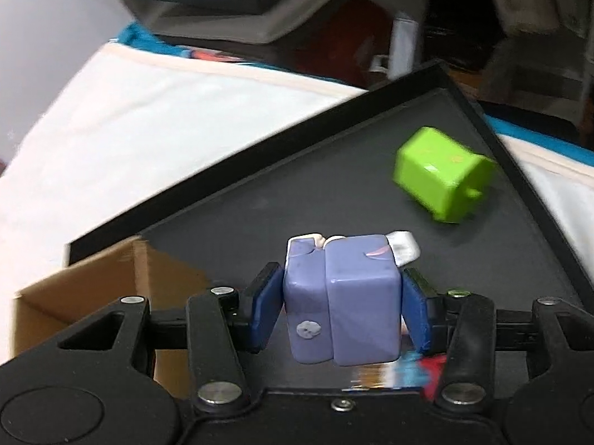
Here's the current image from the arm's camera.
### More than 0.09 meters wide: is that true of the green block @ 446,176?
nope

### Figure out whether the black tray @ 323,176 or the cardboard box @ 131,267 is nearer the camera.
The cardboard box, by the look of it.

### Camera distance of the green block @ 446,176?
0.258 meters or so.

